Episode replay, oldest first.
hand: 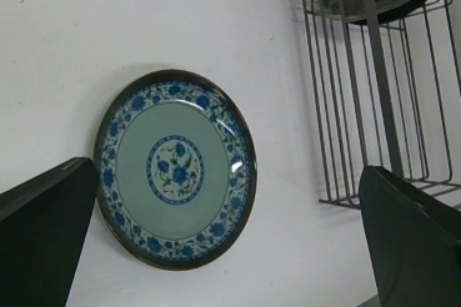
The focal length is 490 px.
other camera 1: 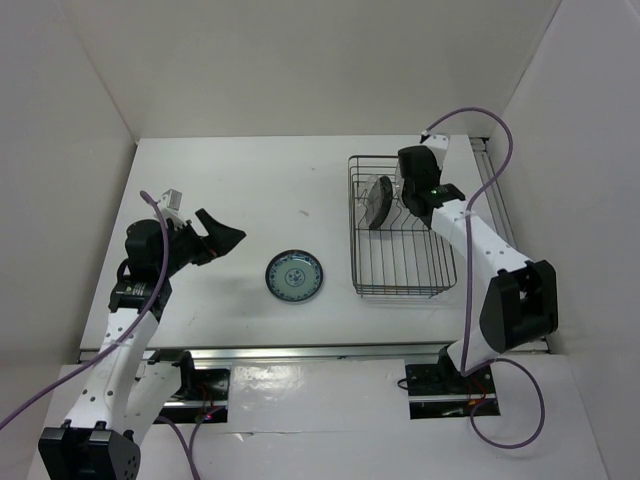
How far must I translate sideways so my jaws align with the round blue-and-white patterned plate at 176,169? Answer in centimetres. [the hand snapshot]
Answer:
Left: 5 centimetres
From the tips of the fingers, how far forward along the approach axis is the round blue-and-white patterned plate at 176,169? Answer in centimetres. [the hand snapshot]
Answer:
13 centimetres
